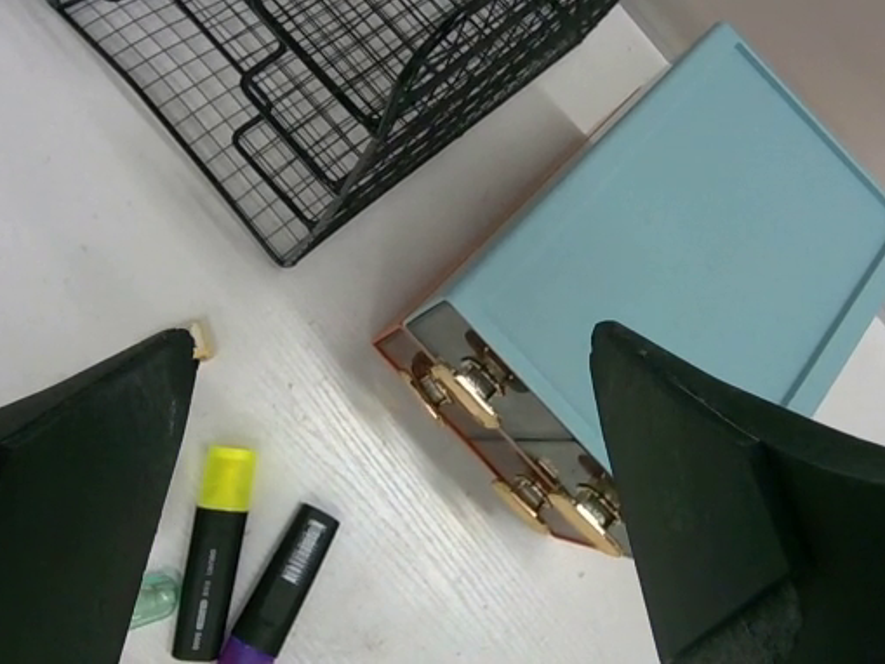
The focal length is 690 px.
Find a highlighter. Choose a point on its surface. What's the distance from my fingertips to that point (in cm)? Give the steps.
Where the fingertips would meet: pixel (391, 341), depth ≈ 14.9 cm
Highlighter: pixel (228, 473), depth ≈ 36.5 cm
Ahead = object depth − fingertip depth = 36.5 − 14.9 = 21.6 cm
Right of the fingertips ≈ -9.4 cm
Down from the fingertips ≈ 9.9 cm
Straight-line distance = √(ahead² + right² + down²) = √(21.6² + (-9.4)² + 9.9²) = 25.6 cm
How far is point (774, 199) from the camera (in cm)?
35.0
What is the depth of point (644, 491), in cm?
11.5
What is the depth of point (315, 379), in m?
0.406
